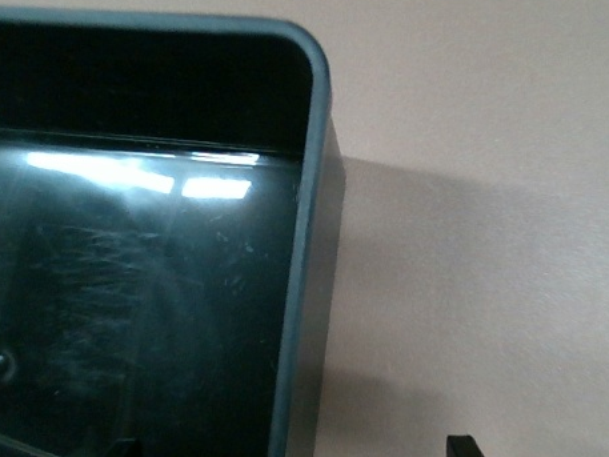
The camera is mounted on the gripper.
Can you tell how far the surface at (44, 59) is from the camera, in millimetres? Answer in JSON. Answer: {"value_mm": 155}
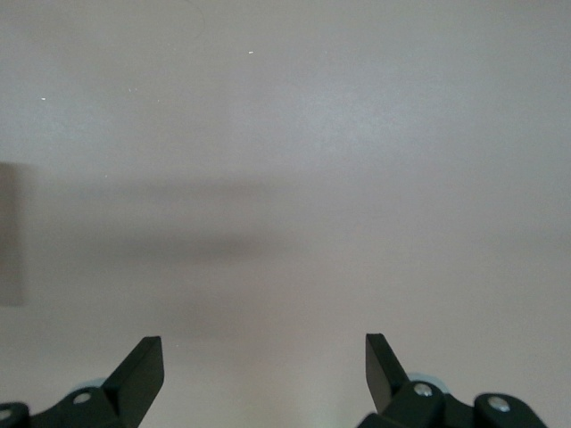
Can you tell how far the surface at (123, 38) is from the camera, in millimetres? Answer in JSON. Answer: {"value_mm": 520}
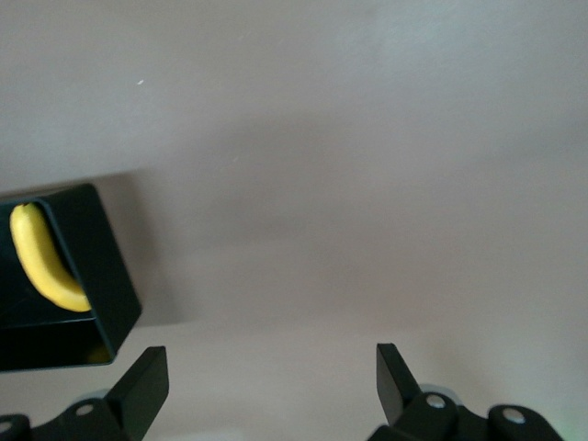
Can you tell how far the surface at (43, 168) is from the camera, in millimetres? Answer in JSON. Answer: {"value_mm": 497}
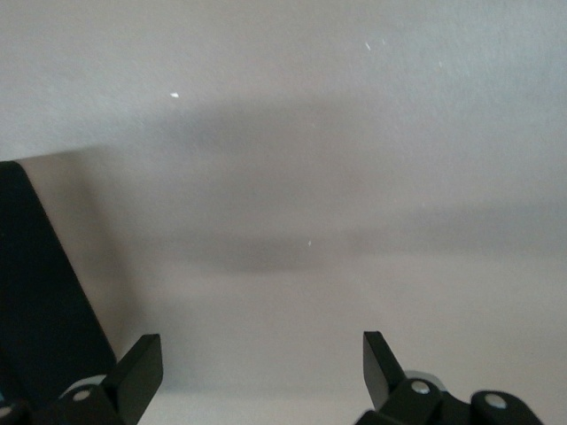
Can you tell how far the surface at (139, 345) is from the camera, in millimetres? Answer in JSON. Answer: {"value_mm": 135}
